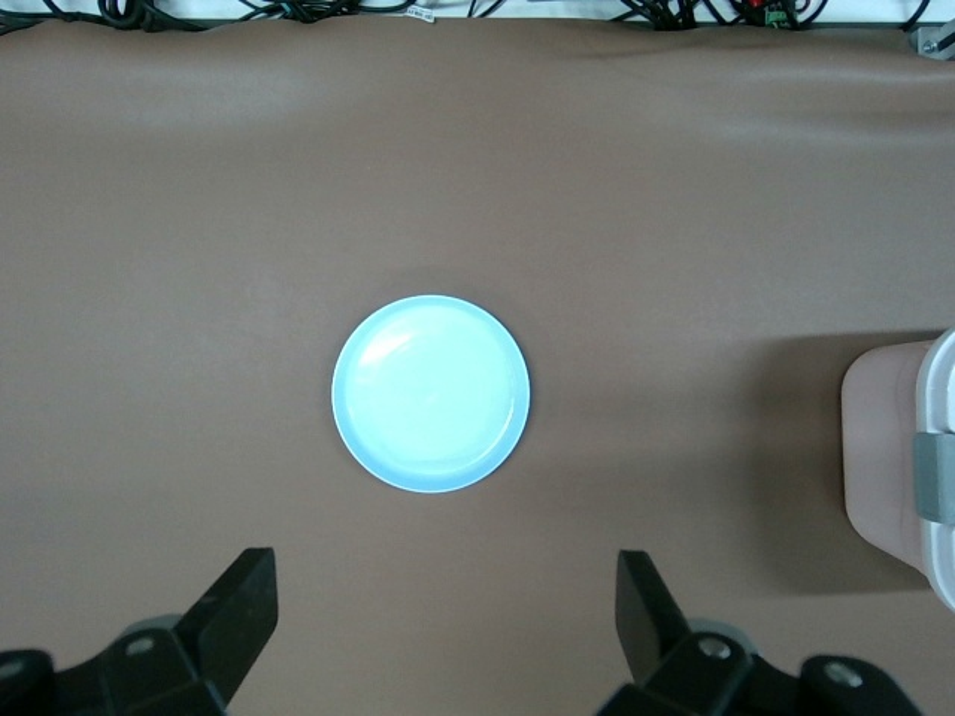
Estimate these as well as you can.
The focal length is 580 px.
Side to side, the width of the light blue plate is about 18 centimetres.
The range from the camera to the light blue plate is 56 centimetres.
